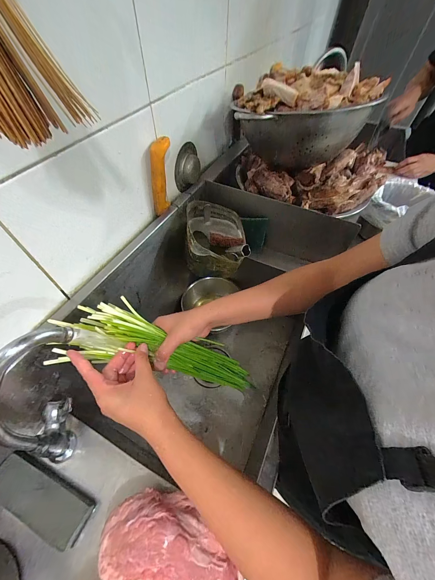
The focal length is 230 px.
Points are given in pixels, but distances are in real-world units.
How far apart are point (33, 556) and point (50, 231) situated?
44.3 cm

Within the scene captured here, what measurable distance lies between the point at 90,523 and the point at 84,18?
0.667m

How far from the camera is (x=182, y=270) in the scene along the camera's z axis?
0.683 m

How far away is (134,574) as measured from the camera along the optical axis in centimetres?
25.7

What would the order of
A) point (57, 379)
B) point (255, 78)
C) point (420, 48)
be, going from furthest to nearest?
point (420, 48)
point (255, 78)
point (57, 379)

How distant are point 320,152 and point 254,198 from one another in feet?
0.537

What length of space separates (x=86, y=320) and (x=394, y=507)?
1.261 feet

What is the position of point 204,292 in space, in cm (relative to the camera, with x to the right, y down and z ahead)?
(-4.2, 0.8, 74.7)

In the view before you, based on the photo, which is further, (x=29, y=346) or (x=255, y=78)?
(x=255, y=78)

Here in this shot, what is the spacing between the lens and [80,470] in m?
0.368

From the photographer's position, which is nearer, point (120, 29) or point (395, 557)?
point (395, 557)

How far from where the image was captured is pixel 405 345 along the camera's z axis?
190 millimetres

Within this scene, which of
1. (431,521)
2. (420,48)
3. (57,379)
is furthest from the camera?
(420,48)

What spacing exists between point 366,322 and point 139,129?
45.0 cm

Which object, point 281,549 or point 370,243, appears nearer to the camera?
point 281,549

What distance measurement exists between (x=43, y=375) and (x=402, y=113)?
1313mm

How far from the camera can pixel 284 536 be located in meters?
0.221

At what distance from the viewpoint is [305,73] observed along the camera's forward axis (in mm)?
484

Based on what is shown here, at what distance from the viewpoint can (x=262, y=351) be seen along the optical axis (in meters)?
0.679

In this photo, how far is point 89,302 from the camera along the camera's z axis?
39.5 centimetres

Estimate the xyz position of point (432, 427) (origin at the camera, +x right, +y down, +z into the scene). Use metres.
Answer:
(0.135, 0.086, 0.145)

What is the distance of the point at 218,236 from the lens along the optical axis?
0.529 m

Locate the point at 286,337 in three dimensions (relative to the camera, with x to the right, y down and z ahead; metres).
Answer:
(0.207, 0.142, 0.692)
